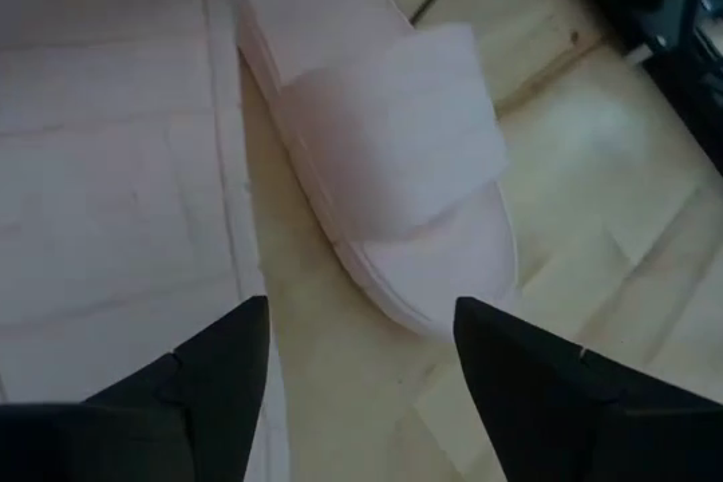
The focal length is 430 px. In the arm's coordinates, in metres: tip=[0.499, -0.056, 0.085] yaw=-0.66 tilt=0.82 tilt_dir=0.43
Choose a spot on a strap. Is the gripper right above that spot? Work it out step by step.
Strap: at (388, 119)
Going straight down, the gripper lands at: (256, 355)
Offset right in the image ≈ 0.030 m
Offset up in the image ≈ 0.087 m
Image right, in the arm's axes = (cos(yaw), sin(yaw)) = (cos(-0.66), sin(-0.66)) = (0.790, -0.613)
Image up, in the arm's axes = (-sin(yaw), cos(yaw)) = (0.613, 0.790)
Move = offset right * image right + offset up * image up = 0.030 * (0.790, -0.613) + 0.087 * (0.613, 0.790) = (0.077, 0.050) m
Goal = tip + move = (0.499, -0.056) + (0.077, 0.050) = (0.576, -0.006) m
Distance to move = sqrt(0.077^2 + 0.050^2) = 0.092 m
Lined up (within 0.02 m)? 0.092 >= 0.02, so no
